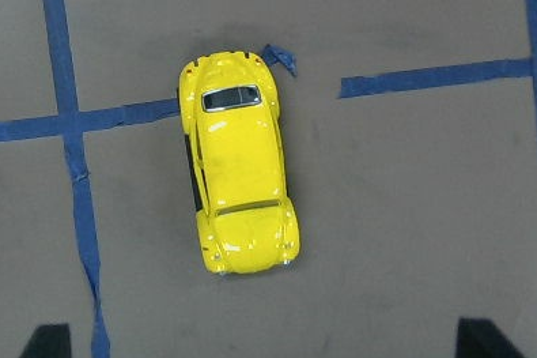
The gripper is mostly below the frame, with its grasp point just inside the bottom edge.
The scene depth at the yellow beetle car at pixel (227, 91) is 29 cm.
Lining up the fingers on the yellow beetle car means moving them 1 cm to the left and 5 cm up.
